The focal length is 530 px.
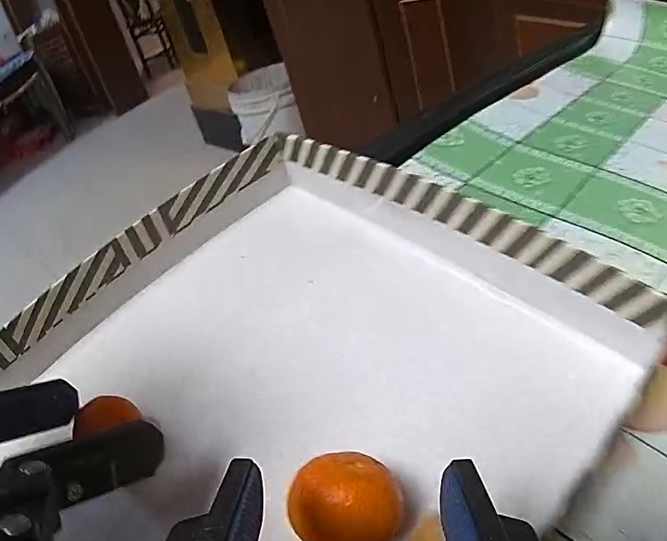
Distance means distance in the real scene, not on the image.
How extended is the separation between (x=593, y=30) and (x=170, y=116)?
9.481 ft

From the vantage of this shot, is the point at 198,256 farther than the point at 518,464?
Yes

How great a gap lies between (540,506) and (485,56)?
136.8cm

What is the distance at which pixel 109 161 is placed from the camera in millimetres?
2726

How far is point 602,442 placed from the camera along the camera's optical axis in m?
0.156

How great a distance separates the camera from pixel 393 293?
23.2 centimetres

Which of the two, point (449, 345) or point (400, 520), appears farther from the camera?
point (449, 345)

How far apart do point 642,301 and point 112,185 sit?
259.1 centimetres

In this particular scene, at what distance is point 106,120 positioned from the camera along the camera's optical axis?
11.136 feet

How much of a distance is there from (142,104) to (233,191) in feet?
11.770

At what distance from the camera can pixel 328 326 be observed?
8.88 inches

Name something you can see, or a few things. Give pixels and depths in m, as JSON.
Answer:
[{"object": "orange", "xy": [345, 502], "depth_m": 0.139}]

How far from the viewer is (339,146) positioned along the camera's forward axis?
1.693 meters

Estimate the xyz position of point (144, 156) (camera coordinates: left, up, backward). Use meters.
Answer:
(0.978, 0.612, -2.588)

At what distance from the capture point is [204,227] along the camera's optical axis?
281mm

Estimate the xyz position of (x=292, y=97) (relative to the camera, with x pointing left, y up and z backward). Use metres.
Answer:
(0.140, 0.603, -1.763)

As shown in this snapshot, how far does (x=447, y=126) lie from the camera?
35.2cm

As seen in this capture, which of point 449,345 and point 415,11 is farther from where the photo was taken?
point 415,11
